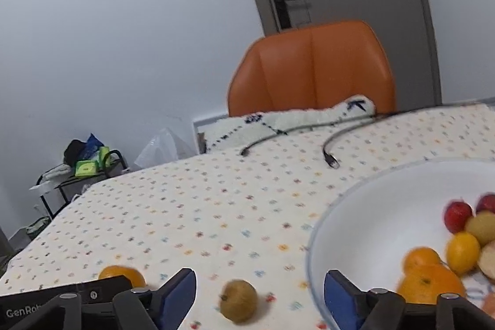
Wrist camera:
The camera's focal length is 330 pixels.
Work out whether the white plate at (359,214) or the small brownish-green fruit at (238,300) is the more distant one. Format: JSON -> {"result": "white plate"}
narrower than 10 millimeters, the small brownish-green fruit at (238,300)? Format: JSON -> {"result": false}
